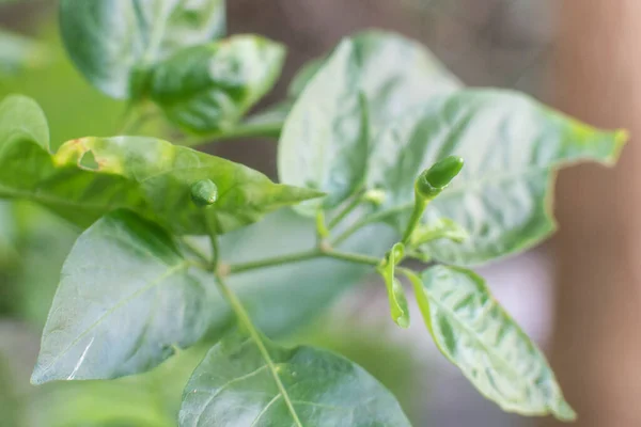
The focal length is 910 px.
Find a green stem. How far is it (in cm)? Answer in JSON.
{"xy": [301, 258], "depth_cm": 24.0}
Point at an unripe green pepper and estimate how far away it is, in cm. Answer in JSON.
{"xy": [431, 188], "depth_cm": 19.4}
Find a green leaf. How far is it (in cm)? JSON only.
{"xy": [490, 169], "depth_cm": 26.4}
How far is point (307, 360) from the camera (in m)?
0.22
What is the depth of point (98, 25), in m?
0.25
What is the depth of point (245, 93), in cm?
25.9
